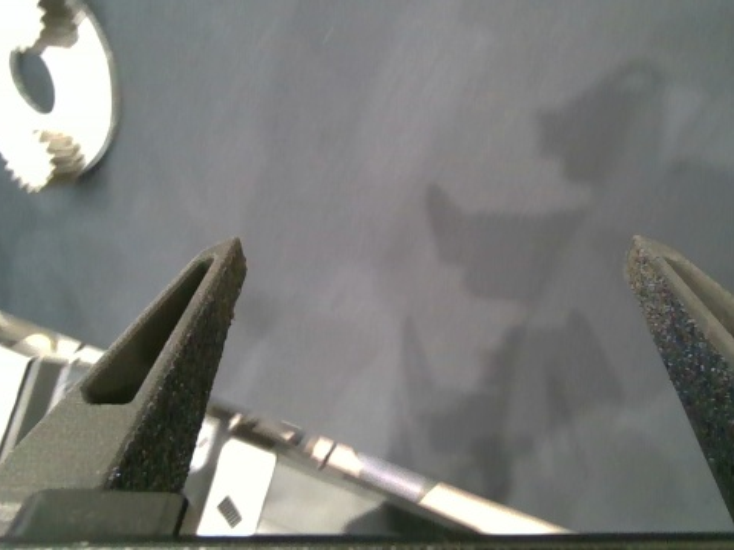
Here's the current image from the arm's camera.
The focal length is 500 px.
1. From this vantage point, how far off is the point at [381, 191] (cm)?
Maybe 29.9 cm.
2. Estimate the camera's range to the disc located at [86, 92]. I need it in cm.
Maybe 35.1 cm.
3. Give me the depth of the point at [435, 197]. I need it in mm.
Depth: 287 mm.
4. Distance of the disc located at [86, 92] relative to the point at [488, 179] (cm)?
That's roughly 28.3 cm.
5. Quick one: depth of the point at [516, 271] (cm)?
28.2 cm from the camera.
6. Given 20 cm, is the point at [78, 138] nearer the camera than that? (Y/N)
N.
